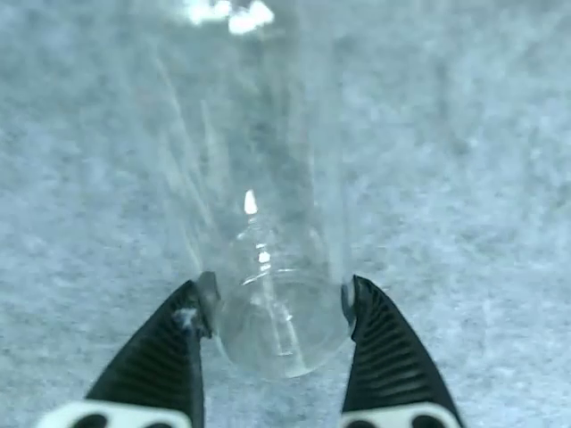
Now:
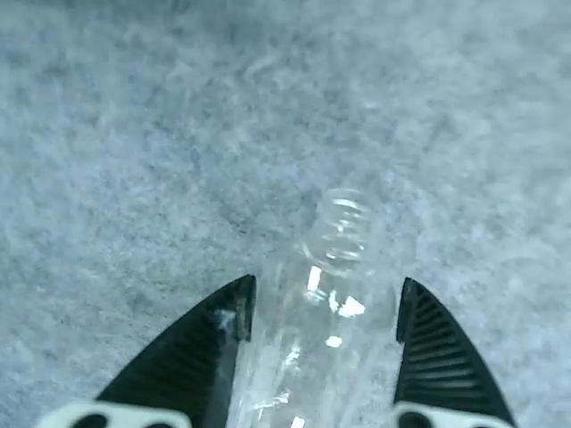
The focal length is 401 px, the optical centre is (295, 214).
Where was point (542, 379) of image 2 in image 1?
out of view
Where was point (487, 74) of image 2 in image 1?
out of view
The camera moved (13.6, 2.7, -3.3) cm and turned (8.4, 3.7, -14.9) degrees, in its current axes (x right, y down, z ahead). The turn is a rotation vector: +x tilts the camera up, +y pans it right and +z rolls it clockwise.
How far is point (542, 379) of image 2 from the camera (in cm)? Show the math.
Same point in image 1: out of view, so can't triangulate
Depth ≈ 15.5 cm
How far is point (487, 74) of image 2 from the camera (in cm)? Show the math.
Same point in image 1: out of view, so can't triangulate
Depth ≈ 11.1 cm
